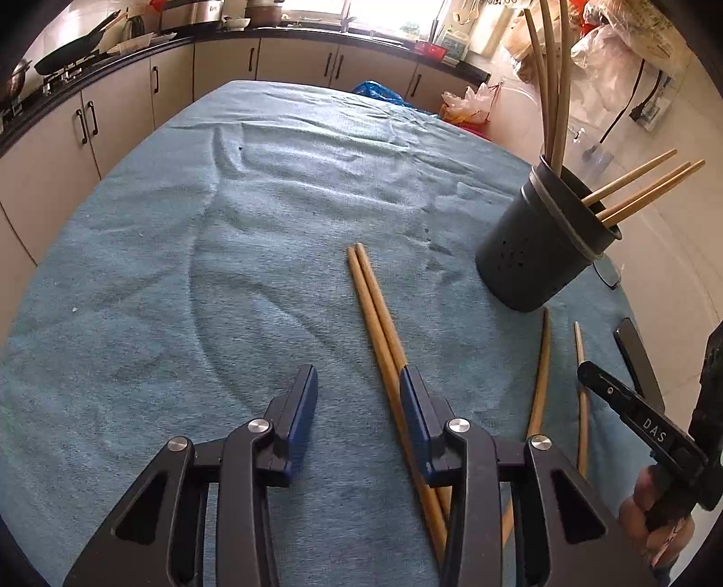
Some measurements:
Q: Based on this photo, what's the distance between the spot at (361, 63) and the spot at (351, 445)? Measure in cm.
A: ~139.2 cm
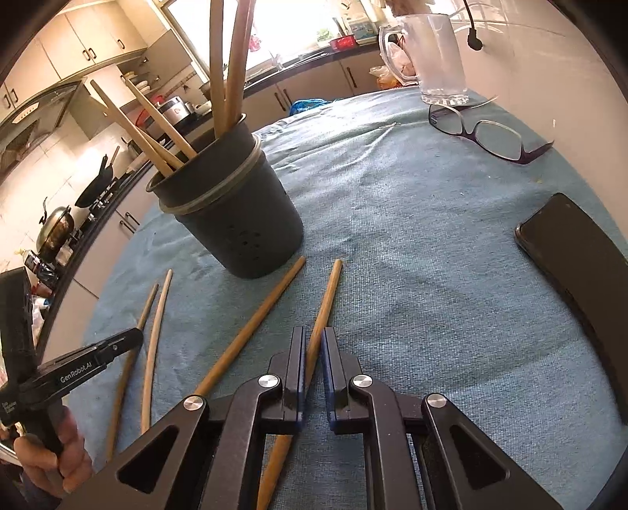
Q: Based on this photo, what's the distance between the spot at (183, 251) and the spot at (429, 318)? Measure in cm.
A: ~26.0 cm
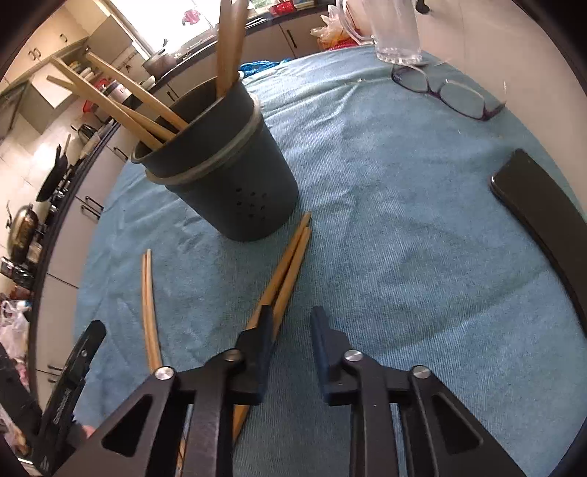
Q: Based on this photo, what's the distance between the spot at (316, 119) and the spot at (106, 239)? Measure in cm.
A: ~36.1 cm
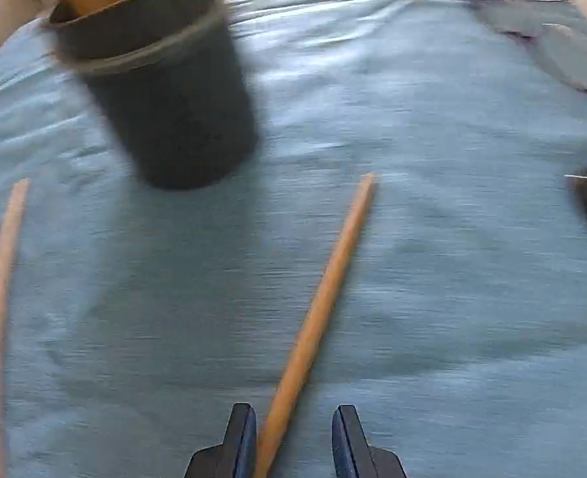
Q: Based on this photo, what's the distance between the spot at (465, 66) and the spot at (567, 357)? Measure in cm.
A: ~17.7 cm
